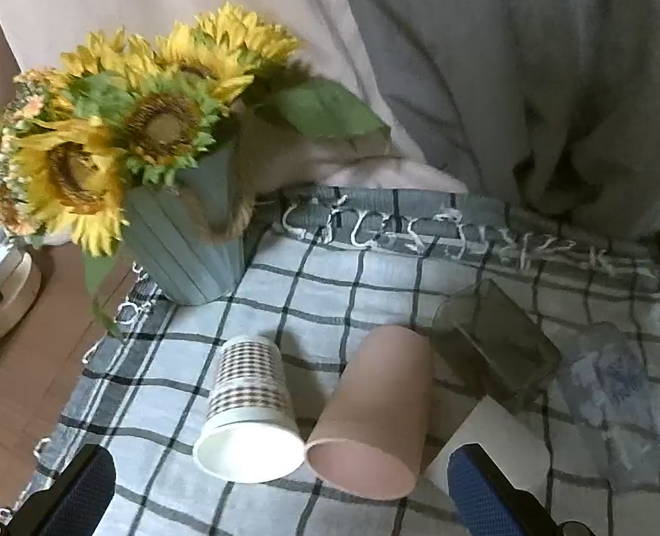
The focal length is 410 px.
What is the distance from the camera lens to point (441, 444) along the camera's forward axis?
0.900 feet

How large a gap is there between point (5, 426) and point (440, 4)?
0.570m

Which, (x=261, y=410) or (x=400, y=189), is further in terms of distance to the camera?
(x=400, y=189)

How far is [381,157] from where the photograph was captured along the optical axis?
456mm

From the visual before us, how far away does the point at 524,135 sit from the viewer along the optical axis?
1.130 feet

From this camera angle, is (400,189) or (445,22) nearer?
(445,22)

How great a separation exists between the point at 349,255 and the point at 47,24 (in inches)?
16.62

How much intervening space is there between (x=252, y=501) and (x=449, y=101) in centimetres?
40.3

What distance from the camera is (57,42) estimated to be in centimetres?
31.0

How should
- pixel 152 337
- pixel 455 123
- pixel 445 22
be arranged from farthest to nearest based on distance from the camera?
pixel 455 123 > pixel 152 337 > pixel 445 22

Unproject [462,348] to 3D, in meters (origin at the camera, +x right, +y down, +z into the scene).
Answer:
(0.105, 0.059, 0.302)

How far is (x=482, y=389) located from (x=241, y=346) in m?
0.188

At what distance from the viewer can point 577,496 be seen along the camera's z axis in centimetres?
22.7

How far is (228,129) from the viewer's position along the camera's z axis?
31.7cm

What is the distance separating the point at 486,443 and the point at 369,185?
314mm

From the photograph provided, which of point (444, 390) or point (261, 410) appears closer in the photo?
point (261, 410)

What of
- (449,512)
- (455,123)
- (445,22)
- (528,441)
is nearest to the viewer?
(528,441)

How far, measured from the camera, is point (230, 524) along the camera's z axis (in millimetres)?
233

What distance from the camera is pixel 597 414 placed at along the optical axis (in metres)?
0.231

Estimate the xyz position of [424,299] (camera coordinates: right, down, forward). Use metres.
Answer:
(0.091, 0.028, 0.380)

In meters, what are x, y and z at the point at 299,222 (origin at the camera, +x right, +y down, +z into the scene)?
(-0.034, -0.052, 0.464)

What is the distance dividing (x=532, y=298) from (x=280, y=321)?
25.4cm

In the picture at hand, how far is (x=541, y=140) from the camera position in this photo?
0.347 meters
